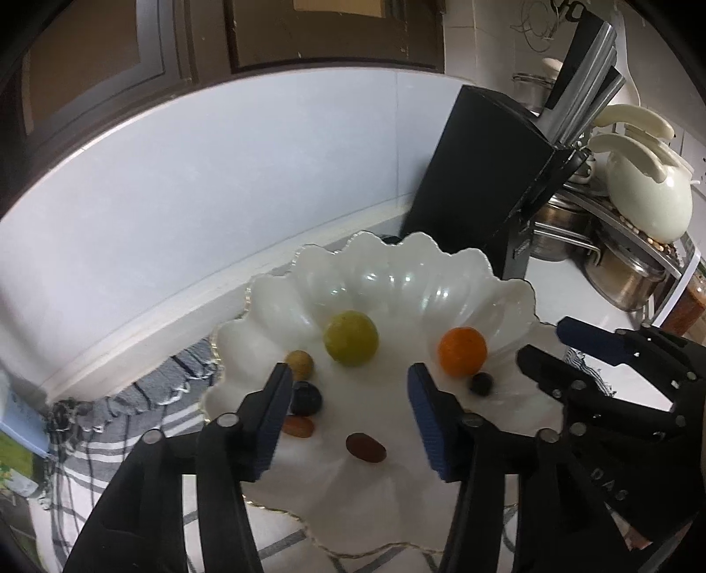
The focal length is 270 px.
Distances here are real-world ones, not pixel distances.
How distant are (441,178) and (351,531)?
317 millimetres

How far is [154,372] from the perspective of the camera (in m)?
0.239

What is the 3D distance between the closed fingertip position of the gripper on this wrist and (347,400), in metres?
0.103

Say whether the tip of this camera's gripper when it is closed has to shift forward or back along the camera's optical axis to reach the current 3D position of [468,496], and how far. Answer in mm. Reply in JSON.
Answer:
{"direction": "back", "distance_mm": 81}

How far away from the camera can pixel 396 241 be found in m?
0.307

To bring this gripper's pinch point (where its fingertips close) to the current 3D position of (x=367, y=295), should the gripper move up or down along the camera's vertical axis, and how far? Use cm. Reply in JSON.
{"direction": "up", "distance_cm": 4.0}

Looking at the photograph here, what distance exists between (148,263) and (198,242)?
0.057 metres

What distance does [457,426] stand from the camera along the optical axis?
76 millimetres

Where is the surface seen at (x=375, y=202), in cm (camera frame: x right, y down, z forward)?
(3.5, -13.1, 35.1)

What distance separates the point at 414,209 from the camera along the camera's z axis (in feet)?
1.043

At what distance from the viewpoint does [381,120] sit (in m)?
0.273

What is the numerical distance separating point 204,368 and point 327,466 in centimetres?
16.4

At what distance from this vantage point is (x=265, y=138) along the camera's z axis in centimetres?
21.7

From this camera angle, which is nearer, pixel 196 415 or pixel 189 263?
pixel 196 415

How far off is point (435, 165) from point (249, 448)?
293 mm

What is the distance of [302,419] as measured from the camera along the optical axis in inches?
7.58

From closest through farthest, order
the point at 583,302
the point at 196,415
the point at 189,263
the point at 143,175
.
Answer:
the point at 143,175
the point at 196,415
the point at 189,263
the point at 583,302

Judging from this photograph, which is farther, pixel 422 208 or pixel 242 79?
pixel 422 208

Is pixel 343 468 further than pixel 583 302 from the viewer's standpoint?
No

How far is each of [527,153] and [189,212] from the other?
0.998ft

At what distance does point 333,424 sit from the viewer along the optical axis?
204 mm

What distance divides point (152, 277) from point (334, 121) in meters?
0.250

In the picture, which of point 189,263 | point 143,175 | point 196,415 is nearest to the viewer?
point 143,175

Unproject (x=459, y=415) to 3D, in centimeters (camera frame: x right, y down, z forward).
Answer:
(3.7, 3.9, 8.1)

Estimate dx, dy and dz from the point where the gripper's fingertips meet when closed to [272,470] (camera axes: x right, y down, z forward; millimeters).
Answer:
(-51, 77, 17)

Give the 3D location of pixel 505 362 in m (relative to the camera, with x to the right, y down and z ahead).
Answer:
(0.140, 0.057, 0.213)

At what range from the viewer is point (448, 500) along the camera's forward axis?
138 mm
